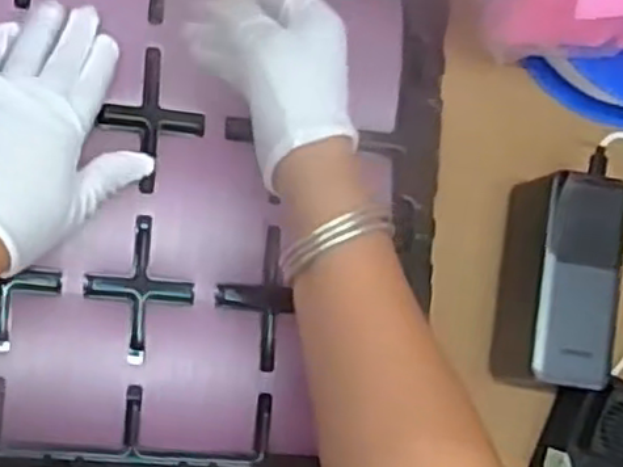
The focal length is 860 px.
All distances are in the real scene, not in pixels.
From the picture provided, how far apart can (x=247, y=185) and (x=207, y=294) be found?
7.3 centimetres

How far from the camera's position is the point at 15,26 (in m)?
0.505

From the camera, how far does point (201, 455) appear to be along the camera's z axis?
0.508m

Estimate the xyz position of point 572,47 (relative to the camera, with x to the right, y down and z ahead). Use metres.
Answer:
(0.153, -0.109, 0.585)

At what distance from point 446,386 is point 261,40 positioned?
0.200 meters

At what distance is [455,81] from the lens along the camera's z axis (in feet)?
1.972

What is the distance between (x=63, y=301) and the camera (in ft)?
1.634

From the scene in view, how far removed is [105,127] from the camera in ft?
1.725

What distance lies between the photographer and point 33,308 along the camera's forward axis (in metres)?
0.492

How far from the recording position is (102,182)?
1.626 feet

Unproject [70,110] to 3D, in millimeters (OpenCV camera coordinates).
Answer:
(-137, -70, 486)

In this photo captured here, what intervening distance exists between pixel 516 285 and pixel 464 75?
5.47 inches

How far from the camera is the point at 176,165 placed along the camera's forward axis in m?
0.532

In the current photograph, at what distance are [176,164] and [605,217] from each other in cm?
26.2

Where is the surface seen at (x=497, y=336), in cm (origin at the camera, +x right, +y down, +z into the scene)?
(11.8, 6.9, 58.9)

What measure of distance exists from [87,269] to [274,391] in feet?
0.451

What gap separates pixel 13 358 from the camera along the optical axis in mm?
482

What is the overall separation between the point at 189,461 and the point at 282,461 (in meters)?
0.058
